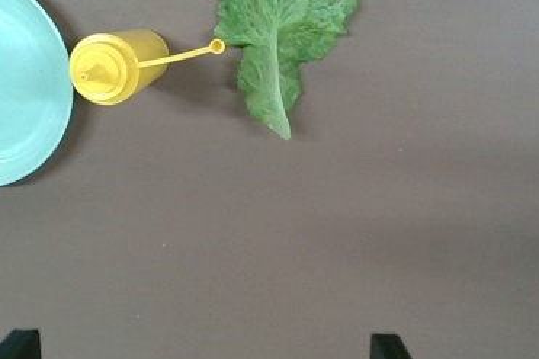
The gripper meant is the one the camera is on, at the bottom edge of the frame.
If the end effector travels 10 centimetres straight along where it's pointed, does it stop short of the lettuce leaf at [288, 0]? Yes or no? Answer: Yes.
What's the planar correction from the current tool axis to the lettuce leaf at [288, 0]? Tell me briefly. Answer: Move 1.9 inches to the right and 5.6 inches up.
